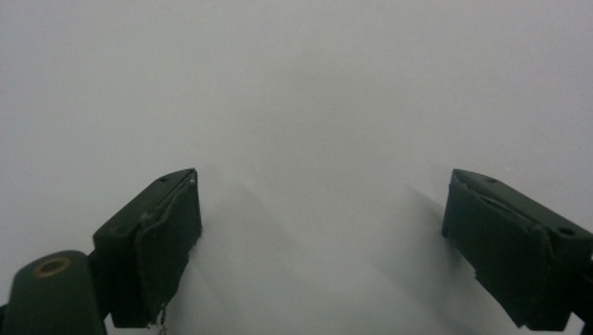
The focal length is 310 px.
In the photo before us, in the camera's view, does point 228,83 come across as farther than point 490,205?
Yes

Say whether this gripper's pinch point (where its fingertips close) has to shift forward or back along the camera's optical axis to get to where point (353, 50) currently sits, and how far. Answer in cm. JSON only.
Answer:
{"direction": "forward", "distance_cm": 3.4}

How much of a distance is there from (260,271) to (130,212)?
0.053 m

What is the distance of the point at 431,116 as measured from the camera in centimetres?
13.1

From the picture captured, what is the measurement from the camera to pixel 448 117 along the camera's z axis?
13.0cm

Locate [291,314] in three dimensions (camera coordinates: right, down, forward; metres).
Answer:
(-0.001, 0.049, 0.099)

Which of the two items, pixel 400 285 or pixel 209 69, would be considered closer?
pixel 400 285

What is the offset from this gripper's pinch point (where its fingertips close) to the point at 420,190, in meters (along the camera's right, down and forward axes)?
(0.040, 0.003, 0.006)

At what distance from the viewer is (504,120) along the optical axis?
12.6cm

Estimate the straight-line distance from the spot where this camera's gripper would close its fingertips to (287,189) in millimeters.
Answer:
14

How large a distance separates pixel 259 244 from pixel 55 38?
0.149 metres

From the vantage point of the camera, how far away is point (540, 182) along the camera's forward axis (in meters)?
0.117

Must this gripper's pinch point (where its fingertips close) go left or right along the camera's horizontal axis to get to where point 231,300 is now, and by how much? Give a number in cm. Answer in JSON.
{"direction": "left", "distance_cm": 3.0}

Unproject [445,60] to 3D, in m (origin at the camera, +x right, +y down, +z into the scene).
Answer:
(0.070, -0.050, 0.141)

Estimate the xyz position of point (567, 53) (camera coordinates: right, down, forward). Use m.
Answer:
(0.129, -0.054, 0.144)

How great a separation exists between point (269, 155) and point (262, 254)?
3.9 cm

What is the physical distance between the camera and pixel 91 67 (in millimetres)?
143

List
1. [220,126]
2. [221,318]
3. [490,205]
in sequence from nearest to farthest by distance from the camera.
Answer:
[490,205] → [221,318] → [220,126]

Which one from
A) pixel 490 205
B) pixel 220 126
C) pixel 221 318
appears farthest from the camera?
pixel 220 126

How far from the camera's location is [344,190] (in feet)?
0.388

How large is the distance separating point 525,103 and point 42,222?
0.659 feet

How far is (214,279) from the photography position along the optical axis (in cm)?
10.2

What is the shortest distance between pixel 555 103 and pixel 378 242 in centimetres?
10.2

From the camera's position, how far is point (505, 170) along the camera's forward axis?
0.119m

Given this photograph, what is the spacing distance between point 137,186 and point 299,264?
0.070m

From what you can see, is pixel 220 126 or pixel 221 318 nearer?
pixel 221 318

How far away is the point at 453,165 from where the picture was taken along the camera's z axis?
12.2cm
